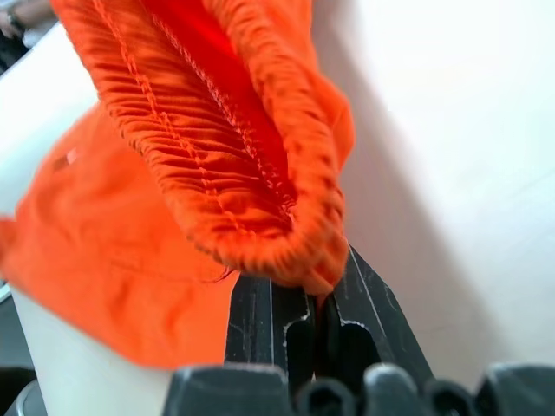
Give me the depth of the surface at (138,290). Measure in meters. The surface at (138,290) sits about 0.165 meters away.
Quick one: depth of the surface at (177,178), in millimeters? About 72 millimeters from the camera.
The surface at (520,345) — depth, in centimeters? Around 10.8 centimeters.
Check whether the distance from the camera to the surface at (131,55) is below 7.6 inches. Yep
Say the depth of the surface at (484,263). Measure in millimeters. Approximately 119 millimeters.
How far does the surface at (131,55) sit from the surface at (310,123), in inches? Somewhere around 2.2 inches.
